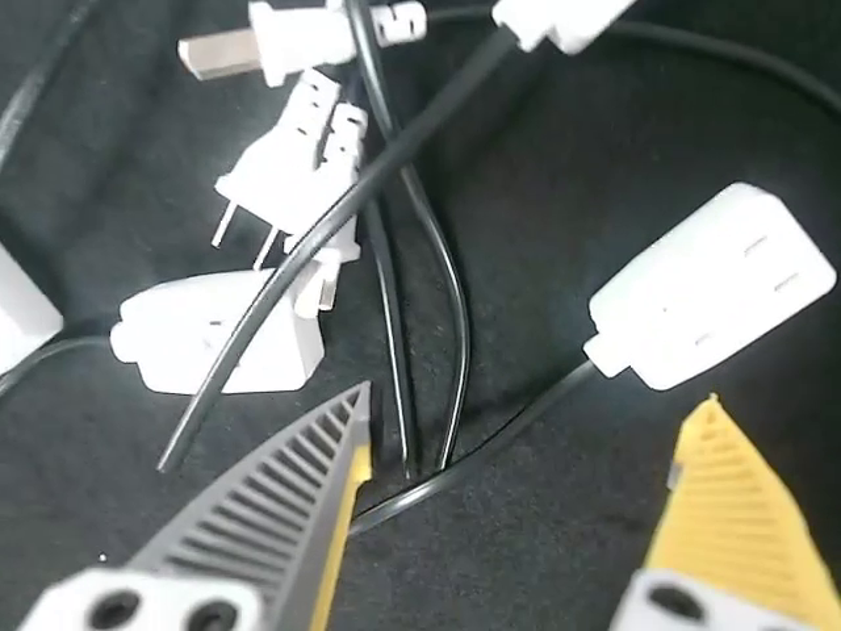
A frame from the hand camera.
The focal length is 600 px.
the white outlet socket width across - 3.3 cm.
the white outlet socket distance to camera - 14.3 cm.
